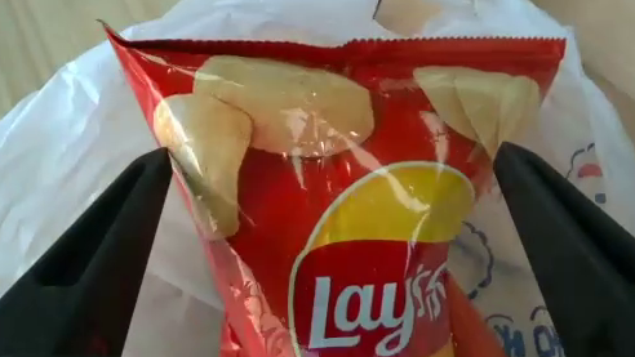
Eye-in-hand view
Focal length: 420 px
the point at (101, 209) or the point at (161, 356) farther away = The point at (161, 356)
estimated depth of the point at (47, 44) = 32.8 cm
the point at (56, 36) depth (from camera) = 33.4 cm
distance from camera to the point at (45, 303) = 6.9 cm
